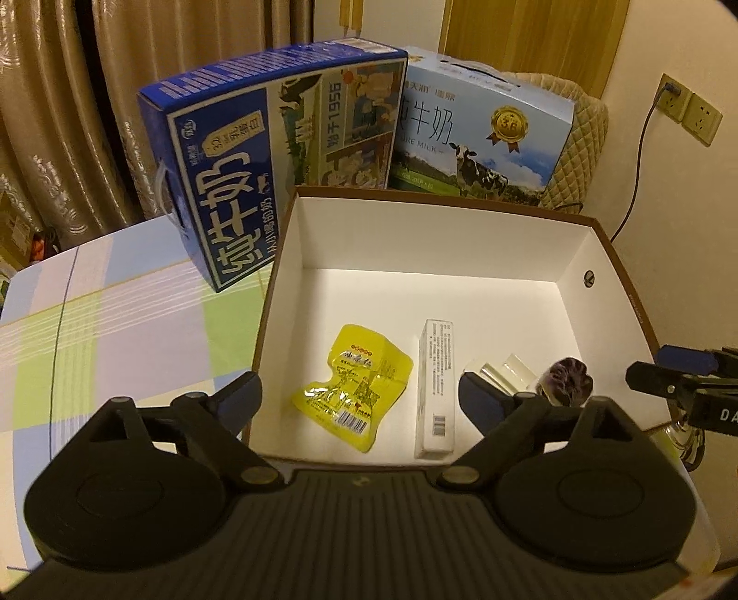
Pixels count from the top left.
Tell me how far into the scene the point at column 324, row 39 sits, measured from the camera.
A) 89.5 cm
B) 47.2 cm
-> A) 89.5 cm
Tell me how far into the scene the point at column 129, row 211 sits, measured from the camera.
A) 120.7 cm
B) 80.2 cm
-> A) 120.7 cm
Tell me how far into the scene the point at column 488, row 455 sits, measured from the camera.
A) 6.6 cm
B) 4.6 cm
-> A) 6.6 cm
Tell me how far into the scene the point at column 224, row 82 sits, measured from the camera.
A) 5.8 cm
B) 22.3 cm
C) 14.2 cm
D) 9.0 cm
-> B) 22.3 cm
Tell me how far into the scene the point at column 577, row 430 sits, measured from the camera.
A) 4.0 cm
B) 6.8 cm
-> B) 6.8 cm
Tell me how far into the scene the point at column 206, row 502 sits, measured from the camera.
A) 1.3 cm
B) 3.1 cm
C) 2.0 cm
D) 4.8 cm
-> D) 4.8 cm
